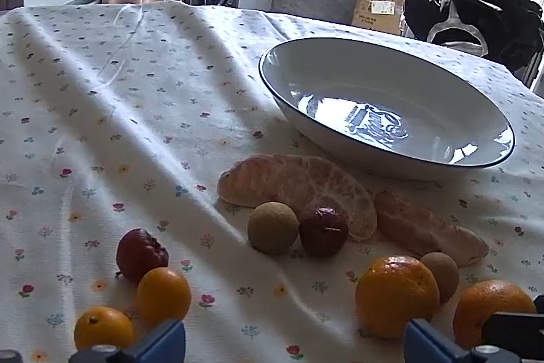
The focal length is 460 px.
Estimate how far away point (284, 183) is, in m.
0.263
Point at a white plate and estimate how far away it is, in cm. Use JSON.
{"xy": [382, 109], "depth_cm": 38.4}
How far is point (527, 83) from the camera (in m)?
1.289
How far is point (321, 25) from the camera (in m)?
0.559
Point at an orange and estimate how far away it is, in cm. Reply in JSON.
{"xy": [399, 289], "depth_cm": 19.5}
